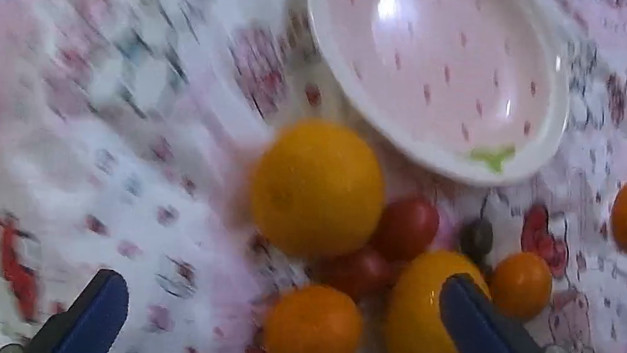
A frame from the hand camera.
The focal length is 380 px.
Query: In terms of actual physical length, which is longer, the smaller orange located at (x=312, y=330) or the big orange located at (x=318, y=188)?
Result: big orange
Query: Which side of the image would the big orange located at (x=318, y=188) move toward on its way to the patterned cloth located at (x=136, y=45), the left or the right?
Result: left
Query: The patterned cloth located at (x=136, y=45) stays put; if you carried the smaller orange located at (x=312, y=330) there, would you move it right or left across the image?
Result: left
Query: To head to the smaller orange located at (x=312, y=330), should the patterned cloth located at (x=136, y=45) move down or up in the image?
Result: down
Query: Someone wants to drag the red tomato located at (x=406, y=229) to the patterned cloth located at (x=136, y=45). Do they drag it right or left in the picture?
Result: left
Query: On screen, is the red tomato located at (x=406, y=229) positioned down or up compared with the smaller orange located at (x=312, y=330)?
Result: up
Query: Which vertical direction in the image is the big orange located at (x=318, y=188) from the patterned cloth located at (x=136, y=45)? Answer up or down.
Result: down
